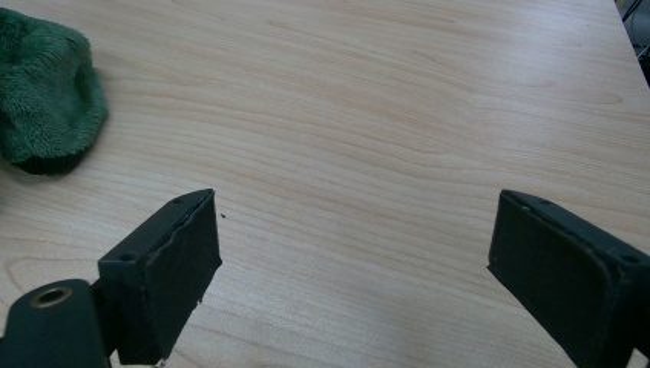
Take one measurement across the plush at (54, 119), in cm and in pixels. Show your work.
Real size ≈ 8.2 cm
Edge pixels: (54, 23), (54, 174)
Size in pixels = 174 - 23 = 151 px
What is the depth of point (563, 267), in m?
0.070
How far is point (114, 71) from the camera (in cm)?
21.9
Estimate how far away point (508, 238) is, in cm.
8.9
